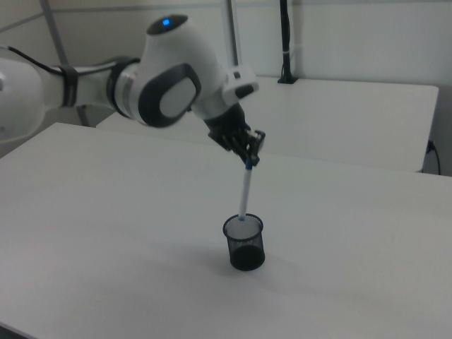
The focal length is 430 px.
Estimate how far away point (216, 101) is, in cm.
73.5
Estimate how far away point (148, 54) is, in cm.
65.4
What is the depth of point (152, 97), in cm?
64.2
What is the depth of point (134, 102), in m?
0.65
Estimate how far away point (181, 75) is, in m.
0.66
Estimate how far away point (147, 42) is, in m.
0.66
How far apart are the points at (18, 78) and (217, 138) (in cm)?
43.6
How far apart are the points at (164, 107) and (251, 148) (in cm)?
26.1
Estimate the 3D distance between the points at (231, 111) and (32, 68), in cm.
34.0
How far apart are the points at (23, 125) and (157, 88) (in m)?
0.20
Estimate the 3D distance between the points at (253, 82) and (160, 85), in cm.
17.4
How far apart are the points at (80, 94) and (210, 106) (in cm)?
21.2
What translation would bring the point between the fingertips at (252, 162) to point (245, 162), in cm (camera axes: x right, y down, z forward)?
-1.5, -0.1, -0.8
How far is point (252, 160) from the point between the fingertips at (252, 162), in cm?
2.4
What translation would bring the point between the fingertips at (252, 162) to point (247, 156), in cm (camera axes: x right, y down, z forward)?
-1.3, -1.2, -4.1
